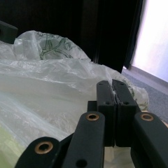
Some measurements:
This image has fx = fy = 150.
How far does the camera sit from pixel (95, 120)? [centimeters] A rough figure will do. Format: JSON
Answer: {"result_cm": 7}
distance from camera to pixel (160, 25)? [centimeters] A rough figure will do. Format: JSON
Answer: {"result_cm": 154}
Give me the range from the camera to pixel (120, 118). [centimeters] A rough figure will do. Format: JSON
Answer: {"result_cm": 8}
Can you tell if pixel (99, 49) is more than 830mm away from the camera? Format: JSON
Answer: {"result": true}
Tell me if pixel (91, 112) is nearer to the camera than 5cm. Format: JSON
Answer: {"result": false}
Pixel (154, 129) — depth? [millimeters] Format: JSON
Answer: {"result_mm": 61}
